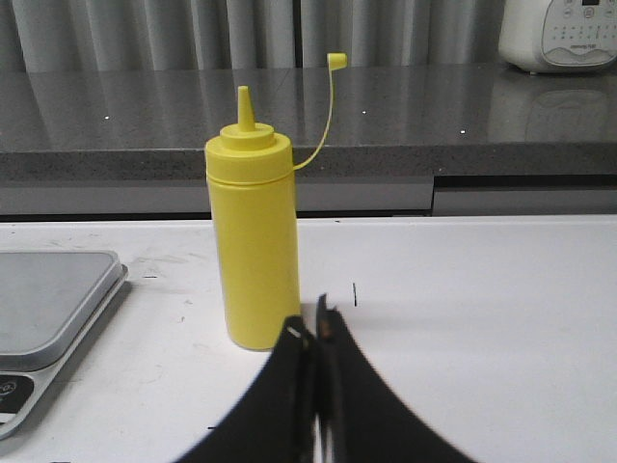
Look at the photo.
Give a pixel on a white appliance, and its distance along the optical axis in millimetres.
(559, 33), 847 millimeters
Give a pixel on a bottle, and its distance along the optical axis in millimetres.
(254, 241), 335 millimeters
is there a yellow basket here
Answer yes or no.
no
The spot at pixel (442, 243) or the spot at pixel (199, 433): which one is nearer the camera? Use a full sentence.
Of the spot at pixel (442, 243) and the spot at pixel (199, 433), the one in front from the camera's view is the spot at pixel (199, 433).
